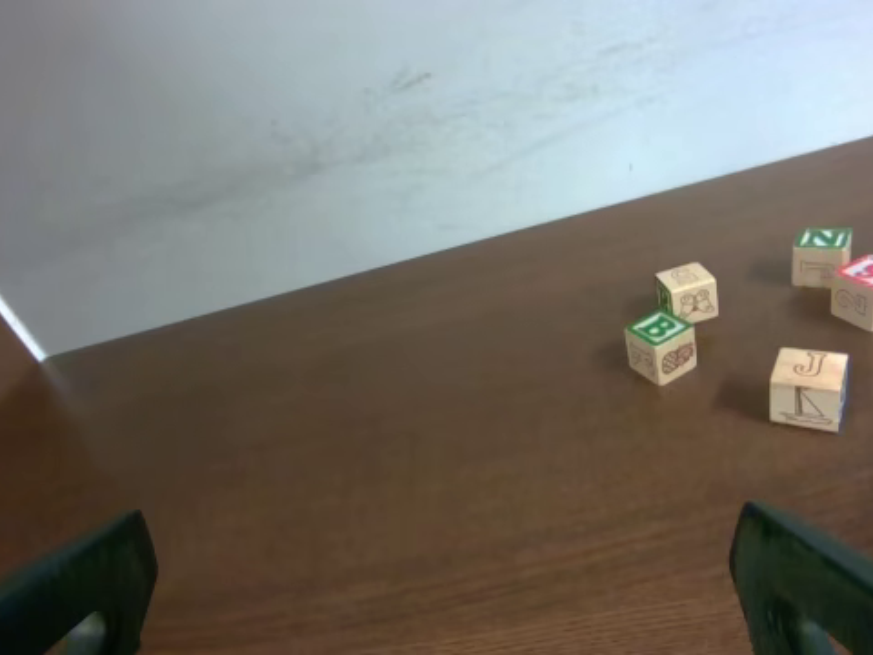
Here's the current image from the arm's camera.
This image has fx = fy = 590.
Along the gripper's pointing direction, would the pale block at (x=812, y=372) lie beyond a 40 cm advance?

No.

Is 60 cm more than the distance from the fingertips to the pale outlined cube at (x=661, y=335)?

Yes.

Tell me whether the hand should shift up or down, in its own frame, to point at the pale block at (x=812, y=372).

Down.

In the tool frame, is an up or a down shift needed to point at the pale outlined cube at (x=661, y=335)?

Down.

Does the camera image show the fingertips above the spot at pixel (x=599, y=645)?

Yes.

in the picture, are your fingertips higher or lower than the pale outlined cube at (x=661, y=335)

Lower.

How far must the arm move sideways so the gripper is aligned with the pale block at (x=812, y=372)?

0.184 m to the right.

